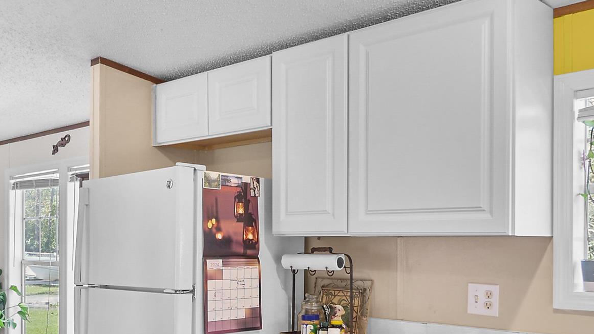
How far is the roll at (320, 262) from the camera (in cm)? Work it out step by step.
Edges: (281, 262), (350, 262)
True span ≈ 29.0 cm
Span in the image = 350 - 281 = 69 px
Focal length ≈ 640 px
Distance = focal length · true span / span in the image = 640 · 29.0 / 69 = 269.0 cm
